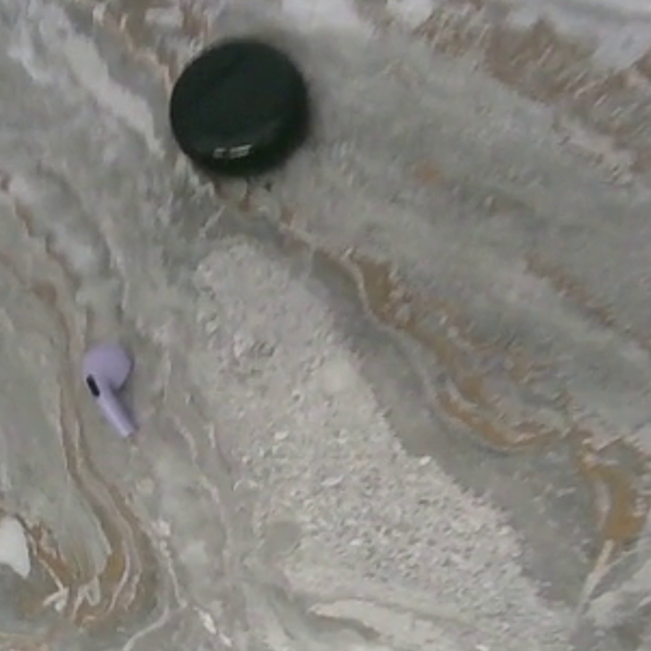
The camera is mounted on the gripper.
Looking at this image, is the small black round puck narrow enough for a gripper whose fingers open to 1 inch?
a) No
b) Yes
a
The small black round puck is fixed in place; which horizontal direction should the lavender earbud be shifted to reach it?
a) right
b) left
a
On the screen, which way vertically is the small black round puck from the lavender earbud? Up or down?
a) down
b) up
b
